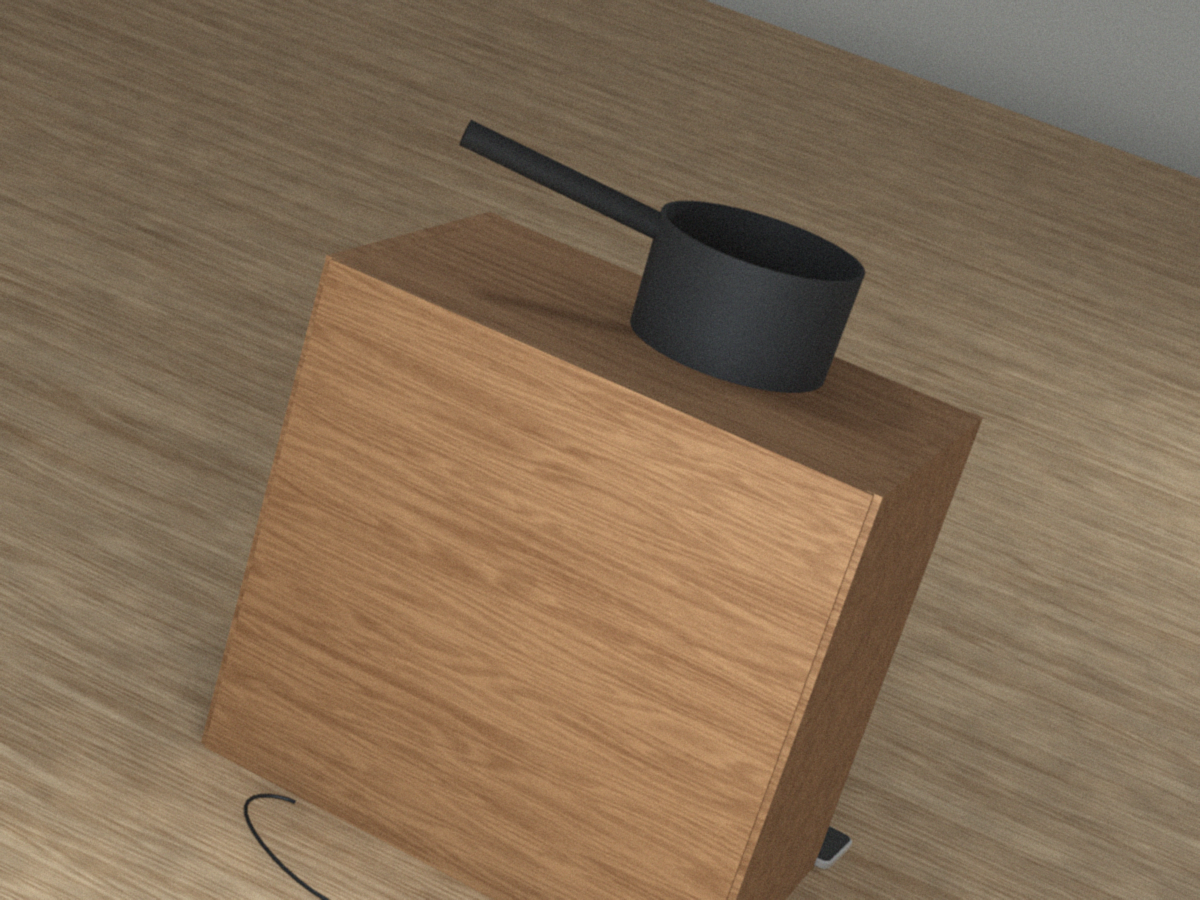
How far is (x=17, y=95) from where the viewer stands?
137.70 inches

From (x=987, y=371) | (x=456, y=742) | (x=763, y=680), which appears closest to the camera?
(x=763, y=680)

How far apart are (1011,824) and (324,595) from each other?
770 millimetres

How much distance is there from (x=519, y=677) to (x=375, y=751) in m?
0.154

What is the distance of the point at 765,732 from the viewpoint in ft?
5.446

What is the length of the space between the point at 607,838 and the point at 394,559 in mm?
274

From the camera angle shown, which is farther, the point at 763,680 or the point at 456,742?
the point at 456,742

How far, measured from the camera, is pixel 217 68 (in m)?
4.023

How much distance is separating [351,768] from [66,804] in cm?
22.8

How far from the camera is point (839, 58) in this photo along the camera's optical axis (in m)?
6.122

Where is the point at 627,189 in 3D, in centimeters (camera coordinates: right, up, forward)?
(5.0, 47.5, 407.4)

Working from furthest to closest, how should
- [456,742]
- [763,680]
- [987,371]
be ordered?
[987,371], [456,742], [763,680]

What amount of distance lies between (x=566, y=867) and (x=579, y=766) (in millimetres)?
87

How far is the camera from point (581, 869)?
1.751 m

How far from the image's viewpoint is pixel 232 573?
2.190 meters

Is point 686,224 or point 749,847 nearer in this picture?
point 749,847

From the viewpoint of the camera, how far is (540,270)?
185.9 cm

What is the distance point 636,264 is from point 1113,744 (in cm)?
144.6

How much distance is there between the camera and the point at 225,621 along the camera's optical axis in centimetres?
209.4

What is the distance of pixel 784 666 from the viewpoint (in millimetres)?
1642

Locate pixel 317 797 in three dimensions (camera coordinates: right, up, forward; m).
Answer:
(-0.233, -0.286, 1.841)

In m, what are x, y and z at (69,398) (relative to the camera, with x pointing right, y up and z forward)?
(-0.586, 0.057, 2.468)
